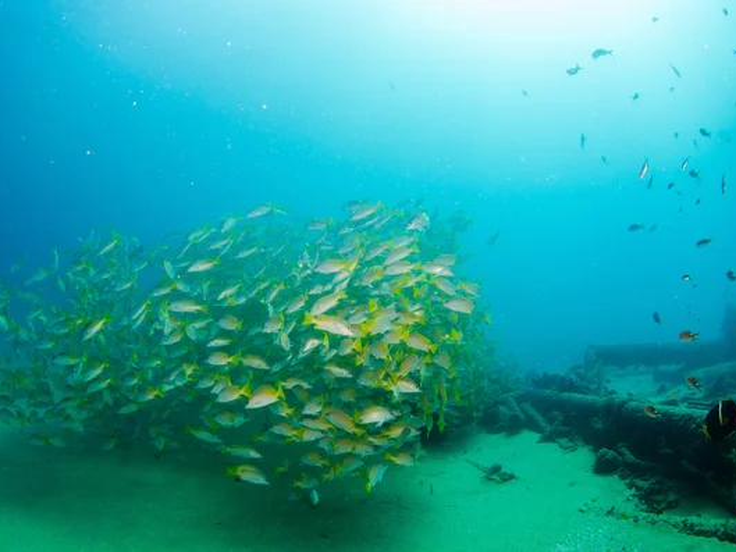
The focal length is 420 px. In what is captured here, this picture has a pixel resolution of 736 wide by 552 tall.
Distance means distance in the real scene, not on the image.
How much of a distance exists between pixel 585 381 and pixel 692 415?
626cm

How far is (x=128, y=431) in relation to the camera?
6998 millimetres

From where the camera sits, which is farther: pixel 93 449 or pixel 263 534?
pixel 93 449

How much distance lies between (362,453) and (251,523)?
1910 mm

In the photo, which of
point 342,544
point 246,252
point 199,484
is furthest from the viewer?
point 246,252

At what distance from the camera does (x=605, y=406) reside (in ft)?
26.1

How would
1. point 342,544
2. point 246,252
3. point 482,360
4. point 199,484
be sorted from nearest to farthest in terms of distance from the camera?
point 342,544, point 199,484, point 246,252, point 482,360

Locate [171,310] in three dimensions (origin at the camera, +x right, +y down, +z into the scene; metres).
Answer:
(-3.41, 0.61, 7.14)

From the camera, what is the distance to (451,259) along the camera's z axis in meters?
7.28

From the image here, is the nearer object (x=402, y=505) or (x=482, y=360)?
(x=402, y=505)

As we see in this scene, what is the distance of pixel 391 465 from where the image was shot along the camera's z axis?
7.10m

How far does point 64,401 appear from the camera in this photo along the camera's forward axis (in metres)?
6.42

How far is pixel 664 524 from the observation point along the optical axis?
5.31 meters

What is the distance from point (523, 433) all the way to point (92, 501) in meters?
8.24

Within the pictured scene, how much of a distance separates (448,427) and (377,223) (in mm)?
4431

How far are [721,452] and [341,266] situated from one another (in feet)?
18.8

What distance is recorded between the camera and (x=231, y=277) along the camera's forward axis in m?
8.29

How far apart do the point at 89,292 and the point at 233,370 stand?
12.9 ft

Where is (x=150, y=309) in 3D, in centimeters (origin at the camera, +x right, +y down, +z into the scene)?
(-365, 56, 689)

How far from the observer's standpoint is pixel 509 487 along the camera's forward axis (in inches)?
270

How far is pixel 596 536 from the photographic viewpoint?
5.19 metres

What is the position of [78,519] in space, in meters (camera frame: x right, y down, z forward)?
(-3.88, 3.27, 5.46)

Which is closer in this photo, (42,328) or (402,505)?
(402,505)
